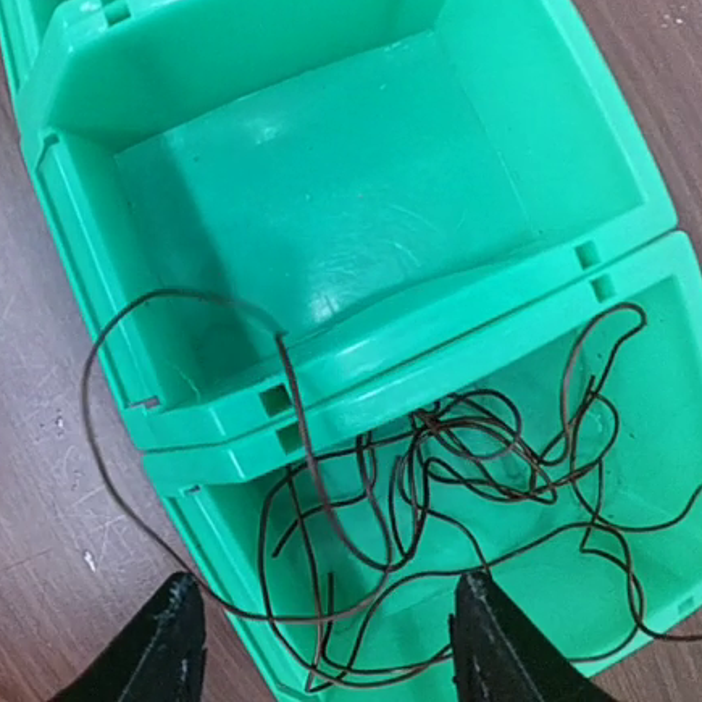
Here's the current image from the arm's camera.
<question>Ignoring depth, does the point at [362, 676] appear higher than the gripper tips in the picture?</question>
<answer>No.</answer>
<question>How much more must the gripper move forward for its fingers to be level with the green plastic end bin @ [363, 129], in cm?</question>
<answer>Around 15.6 centimeters to go.</answer>
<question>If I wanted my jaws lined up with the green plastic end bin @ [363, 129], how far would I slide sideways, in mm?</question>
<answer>15 millimeters right.</answer>
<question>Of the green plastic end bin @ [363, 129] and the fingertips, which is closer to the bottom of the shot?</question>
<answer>The fingertips are closer to the bottom edge than the green plastic end bin @ [363, 129].</answer>
